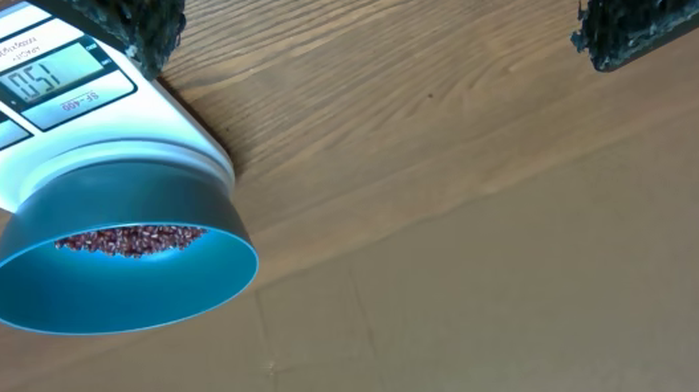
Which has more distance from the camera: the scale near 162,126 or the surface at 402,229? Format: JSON {"result": "surface at 402,229"}
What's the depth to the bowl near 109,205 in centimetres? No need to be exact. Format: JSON {"result_cm": 25}
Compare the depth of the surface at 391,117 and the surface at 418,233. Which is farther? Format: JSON {"result": "surface at 418,233"}
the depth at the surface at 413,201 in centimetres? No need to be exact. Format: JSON {"result_cm": 55}
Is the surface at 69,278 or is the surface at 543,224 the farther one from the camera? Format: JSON {"result": "surface at 543,224"}
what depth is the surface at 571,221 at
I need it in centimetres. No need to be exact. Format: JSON {"result_cm": 56}
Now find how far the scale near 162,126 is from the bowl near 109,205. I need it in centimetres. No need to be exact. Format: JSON {"result_cm": 7}
